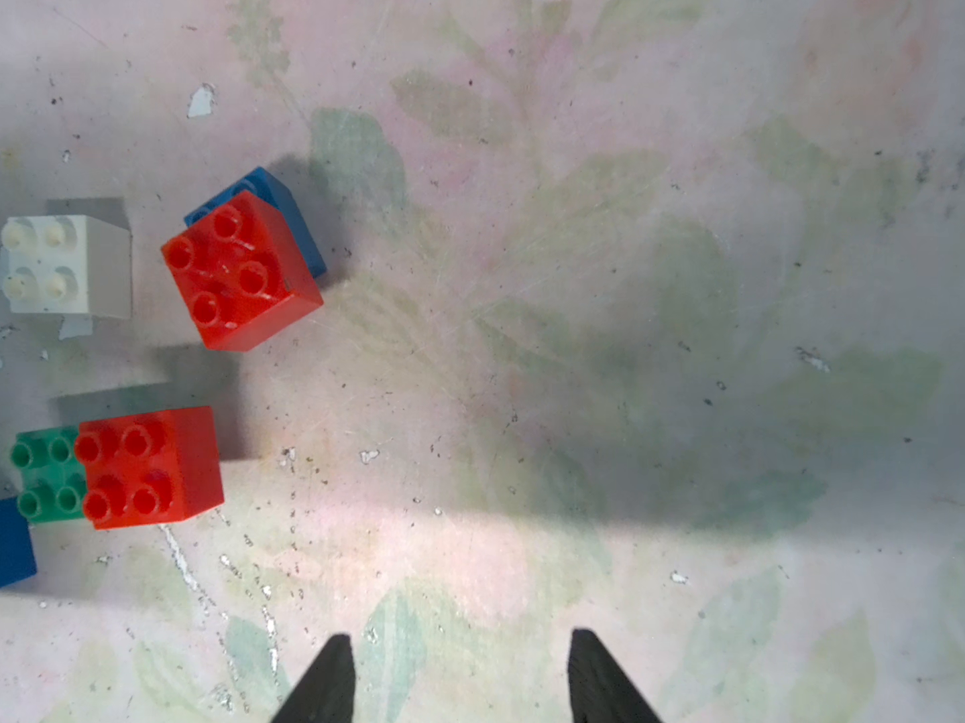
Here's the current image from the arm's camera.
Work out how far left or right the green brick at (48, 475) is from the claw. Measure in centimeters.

14.6cm to the left.

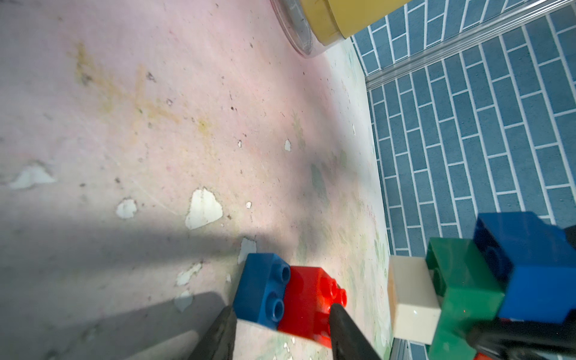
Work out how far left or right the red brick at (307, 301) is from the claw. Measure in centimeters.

1.2cm to the right.

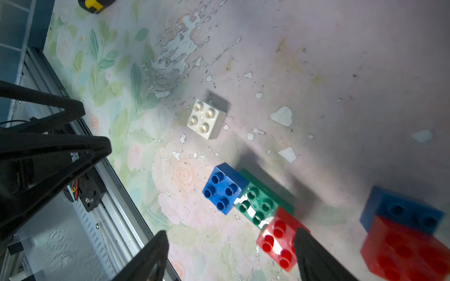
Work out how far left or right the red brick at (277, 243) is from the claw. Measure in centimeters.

4.1cm to the right.

